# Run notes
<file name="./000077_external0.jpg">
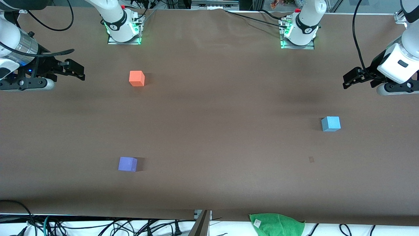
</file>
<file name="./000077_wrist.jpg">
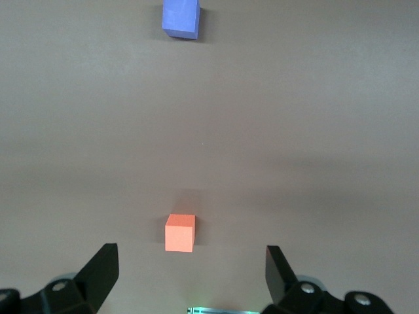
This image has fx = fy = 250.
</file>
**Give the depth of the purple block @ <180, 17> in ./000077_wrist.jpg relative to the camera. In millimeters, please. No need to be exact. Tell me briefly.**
That's 447 mm.

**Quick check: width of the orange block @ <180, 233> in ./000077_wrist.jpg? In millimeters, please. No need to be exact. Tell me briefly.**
Looks like 66 mm.

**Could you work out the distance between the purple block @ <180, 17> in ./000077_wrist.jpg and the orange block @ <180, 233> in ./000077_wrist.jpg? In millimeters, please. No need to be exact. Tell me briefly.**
Close to 432 mm.

